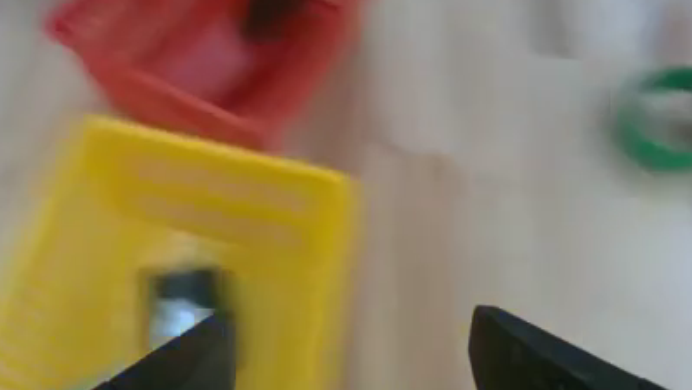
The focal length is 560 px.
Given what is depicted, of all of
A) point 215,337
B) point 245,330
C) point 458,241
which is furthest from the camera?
point 458,241

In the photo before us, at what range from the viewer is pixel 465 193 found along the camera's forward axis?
28.8 cm

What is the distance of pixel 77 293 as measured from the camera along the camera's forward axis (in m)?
0.220

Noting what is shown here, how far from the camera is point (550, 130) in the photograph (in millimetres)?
317

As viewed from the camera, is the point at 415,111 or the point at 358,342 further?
the point at 415,111

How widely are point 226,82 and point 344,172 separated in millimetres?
79

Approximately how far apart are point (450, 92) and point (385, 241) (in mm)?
102

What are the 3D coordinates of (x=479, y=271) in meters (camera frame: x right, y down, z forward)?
(0.062, 0.036, 0.267)

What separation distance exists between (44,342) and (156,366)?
158 millimetres

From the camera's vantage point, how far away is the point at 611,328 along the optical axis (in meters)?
0.263

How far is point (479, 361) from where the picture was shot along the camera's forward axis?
10.2 centimetres

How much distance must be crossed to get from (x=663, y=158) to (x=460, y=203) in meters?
0.117

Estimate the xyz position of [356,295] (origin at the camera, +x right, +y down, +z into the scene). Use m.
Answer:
(0.004, 0.045, 0.251)

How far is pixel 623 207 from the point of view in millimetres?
299

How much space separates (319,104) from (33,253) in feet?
0.532

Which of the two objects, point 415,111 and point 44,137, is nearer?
point 44,137

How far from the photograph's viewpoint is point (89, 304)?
22.6 centimetres

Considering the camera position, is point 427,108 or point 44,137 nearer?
point 44,137

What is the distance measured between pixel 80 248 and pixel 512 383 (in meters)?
0.188

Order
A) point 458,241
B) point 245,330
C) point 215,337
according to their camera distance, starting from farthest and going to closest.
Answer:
point 458,241
point 245,330
point 215,337

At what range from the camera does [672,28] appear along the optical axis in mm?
375

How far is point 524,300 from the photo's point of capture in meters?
0.263

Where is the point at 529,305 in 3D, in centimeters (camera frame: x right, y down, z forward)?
(8.5, 5.2, 26.3)
